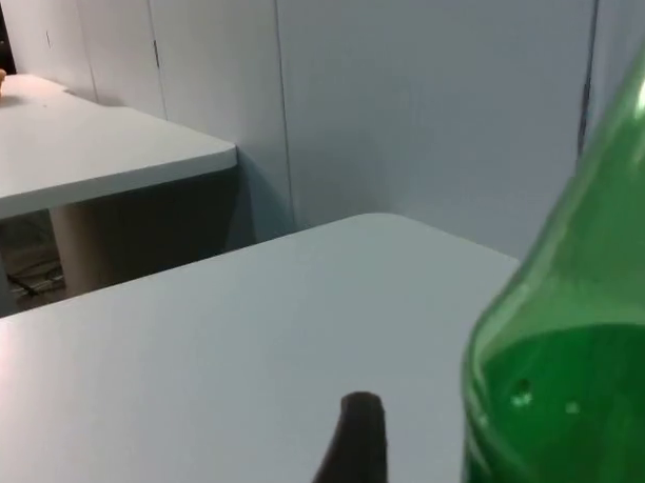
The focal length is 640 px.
Seen from the camera, the surface at (134, 95) lies at a depth of 110.6 cm.
Seen from the camera, of the surface at (11, 95) and the surface at (92, 29) the further one is the surface at (11, 95).
The surface at (385, 119) sits deeper in the scene than the surface at (355, 287), by 11.2 cm.
Of the two, the surface at (256, 322) and the surface at (359, 88), the one nearest the camera is the surface at (256, 322).
From the surface at (385, 119) to the surface at (134, 95) it is 65.7 cm.
The real-world distance between the surface at (92, 29) and the surface at (11, 95) is approximately 33.8 cm.
